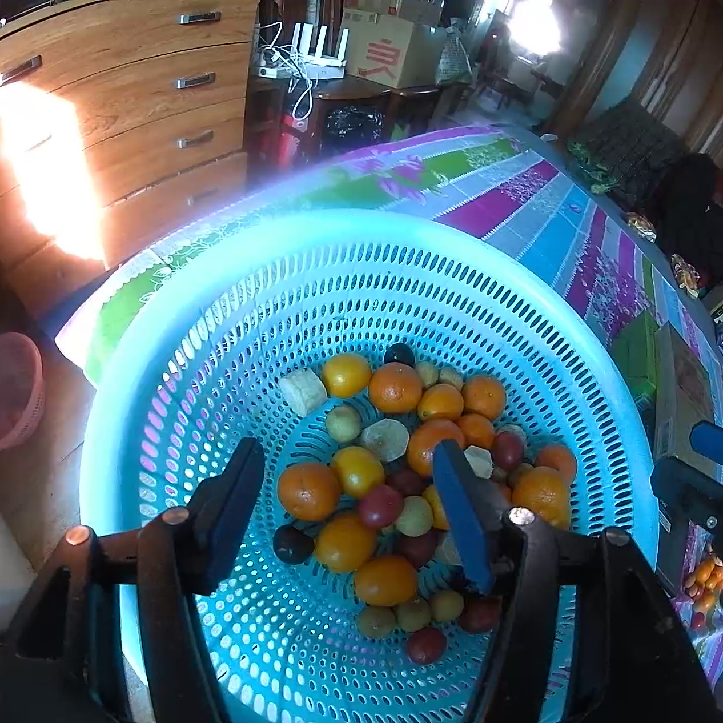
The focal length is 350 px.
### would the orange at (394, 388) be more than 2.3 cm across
yes

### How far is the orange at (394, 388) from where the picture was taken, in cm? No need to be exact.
Roughly 25 cm.

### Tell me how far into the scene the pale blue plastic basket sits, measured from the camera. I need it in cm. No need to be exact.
The camera is 22 cm from the pale blue plastic basket.

